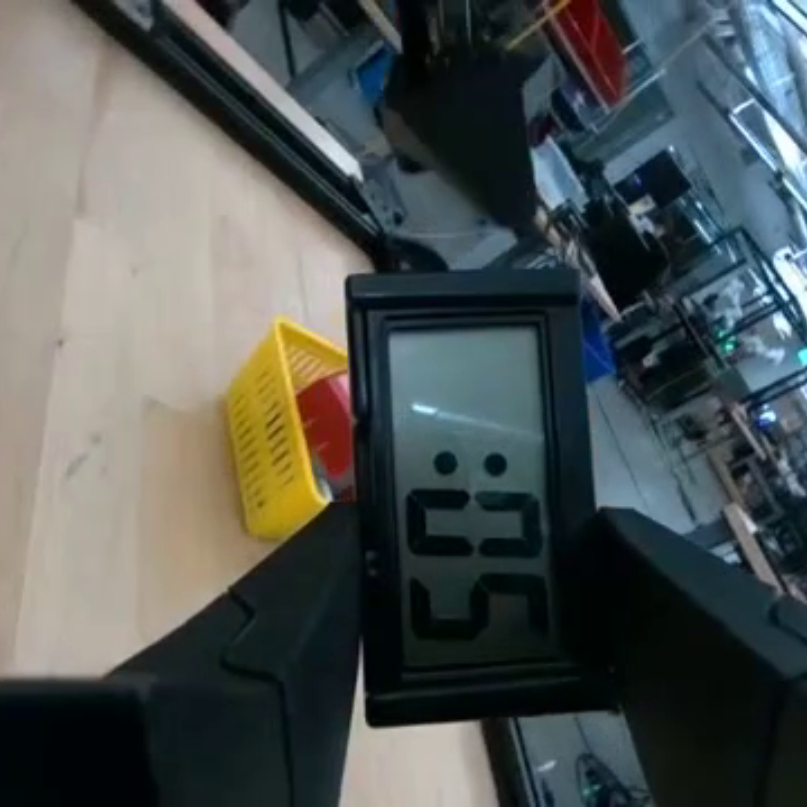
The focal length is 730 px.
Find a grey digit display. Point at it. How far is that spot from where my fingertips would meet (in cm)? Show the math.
Where the fingertips would meet: at (476, 531), depth ≈ 10.9 cm
Grey digit display: at (469, 406), depth ≈ 10.3 cm
Forward = object depth - fingertip depth = 10.3 - 10.9 = -0.6 cm
Right of the fingertips ≈ -0.2 cm
Down from the fingertips ≈ -1.9 cm
Total distance = √(forward² + right² + down²) = √((-0.6)² + (-0.2)² + (-1.9)²) = 2.0 cm
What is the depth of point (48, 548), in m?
0.270
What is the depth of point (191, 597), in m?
0.314
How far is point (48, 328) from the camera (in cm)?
32.4
